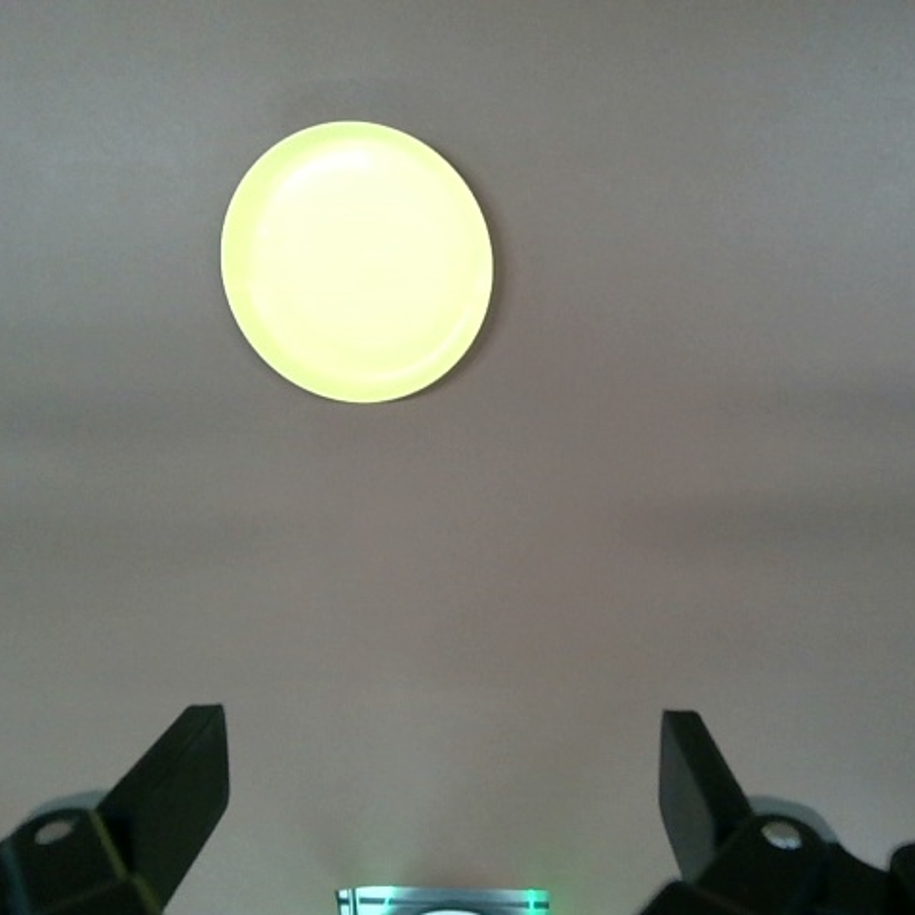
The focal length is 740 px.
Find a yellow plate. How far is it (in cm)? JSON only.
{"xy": [353, 239], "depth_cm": 50.6}
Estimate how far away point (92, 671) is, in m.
0.621
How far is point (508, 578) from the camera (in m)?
0.582
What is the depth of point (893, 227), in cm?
49.6
